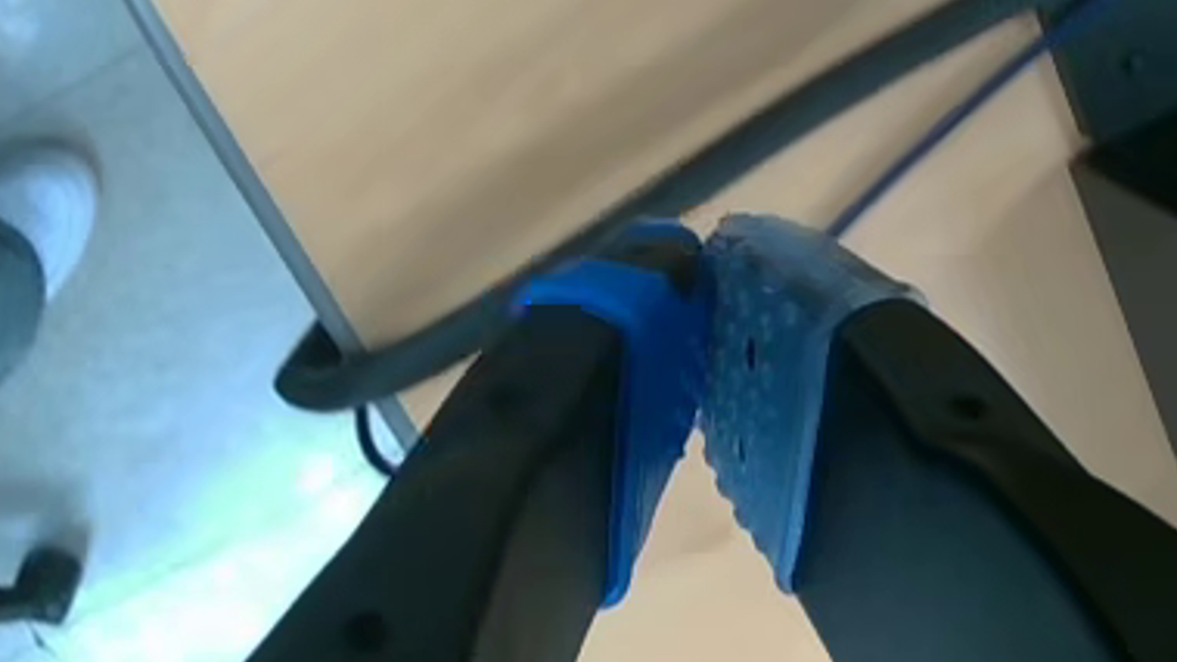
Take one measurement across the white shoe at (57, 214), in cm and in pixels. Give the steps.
Real size ≈ 10.0 cm
Endpoints: (11, 155), (84, 248)
Size in the image = √((84 - 11)² + (248 - 155)²) = 118 px
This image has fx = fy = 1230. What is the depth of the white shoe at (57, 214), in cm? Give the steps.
Depth = focal length · real size / size in the image = 1230 · 10.0 / 118 = 104.2 cm
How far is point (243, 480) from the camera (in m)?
1.16
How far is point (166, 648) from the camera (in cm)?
120.9
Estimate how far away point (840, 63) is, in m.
0.35
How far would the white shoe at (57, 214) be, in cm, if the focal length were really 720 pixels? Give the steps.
Depth = focal length · real size / size in the image = 720 · 10.0 / 118 = 61.0 cm
